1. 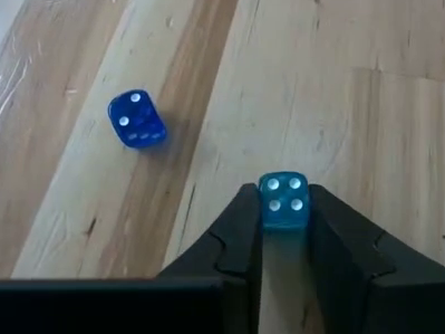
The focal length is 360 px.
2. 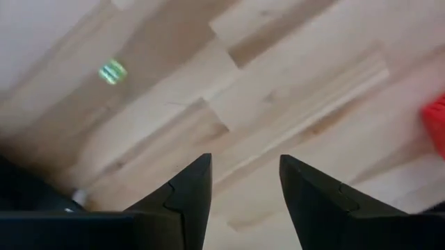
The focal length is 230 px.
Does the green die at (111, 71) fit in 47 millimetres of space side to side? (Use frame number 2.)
yep

